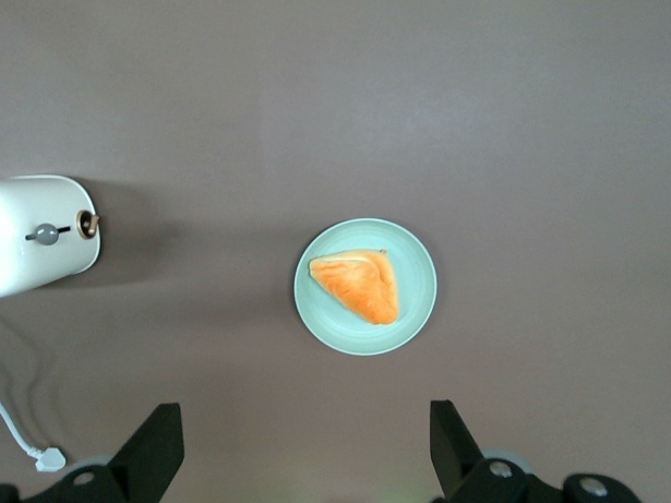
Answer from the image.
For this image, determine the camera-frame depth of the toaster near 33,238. roughly 45.2 cm
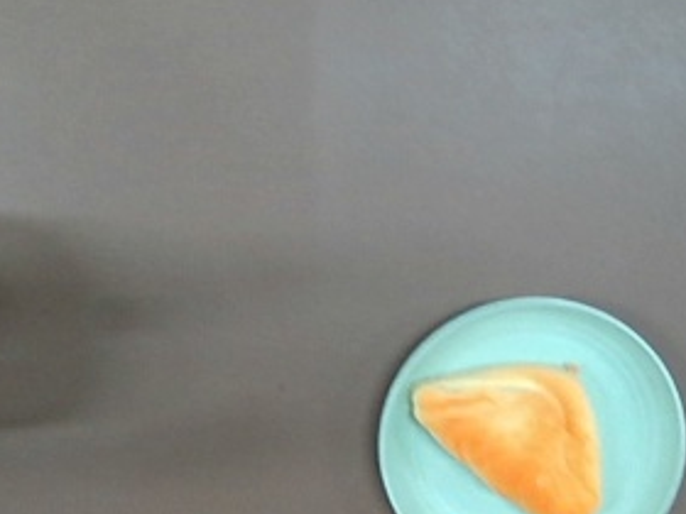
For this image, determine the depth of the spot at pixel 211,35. roughly 60.8 cm
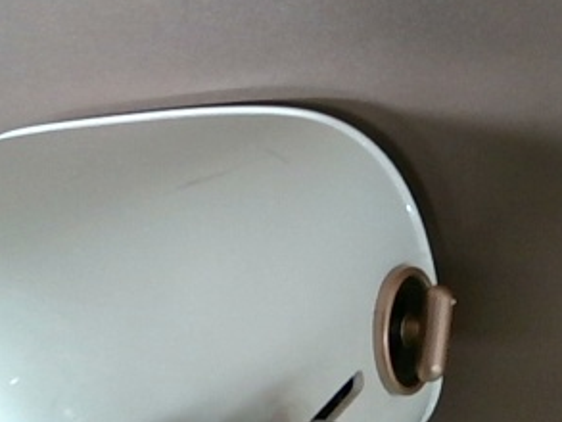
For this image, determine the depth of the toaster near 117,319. roughly 15.2 cm
